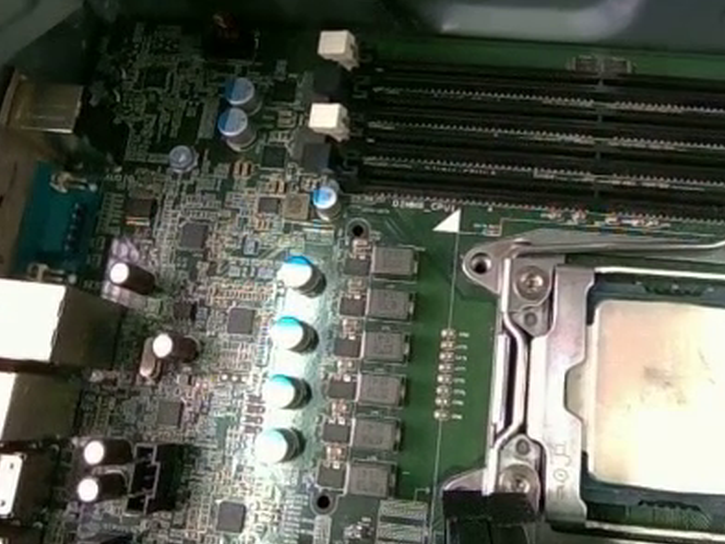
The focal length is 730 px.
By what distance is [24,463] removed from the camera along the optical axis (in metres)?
0.175

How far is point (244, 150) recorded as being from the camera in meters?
0.198

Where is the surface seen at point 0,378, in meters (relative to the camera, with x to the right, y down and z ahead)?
(-0.077, 0.023, 0.165)

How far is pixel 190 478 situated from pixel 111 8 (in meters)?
0.112

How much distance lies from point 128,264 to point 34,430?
42mm

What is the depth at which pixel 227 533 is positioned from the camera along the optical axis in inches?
7.07

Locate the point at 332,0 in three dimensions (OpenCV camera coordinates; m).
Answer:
(-0.008, -0.071, 0.189)

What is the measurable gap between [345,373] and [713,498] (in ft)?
0.292

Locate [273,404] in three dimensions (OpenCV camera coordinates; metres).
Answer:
(-0.020, 0.031, 0.176)

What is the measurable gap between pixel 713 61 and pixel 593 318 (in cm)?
7.8

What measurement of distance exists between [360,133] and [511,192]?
0.135ft

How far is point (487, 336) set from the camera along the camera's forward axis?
0.585 ft

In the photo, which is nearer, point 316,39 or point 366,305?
point 366,305

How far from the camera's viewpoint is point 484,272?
183 mm

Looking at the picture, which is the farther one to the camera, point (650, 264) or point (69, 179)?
point (69, 179)

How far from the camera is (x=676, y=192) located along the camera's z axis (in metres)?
0.176

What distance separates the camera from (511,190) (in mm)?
183

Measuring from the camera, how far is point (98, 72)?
8.14 inches

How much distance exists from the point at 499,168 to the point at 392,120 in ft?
0.102

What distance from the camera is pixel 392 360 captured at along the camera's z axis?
0.177 meters

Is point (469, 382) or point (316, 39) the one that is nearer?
point (469, 382)
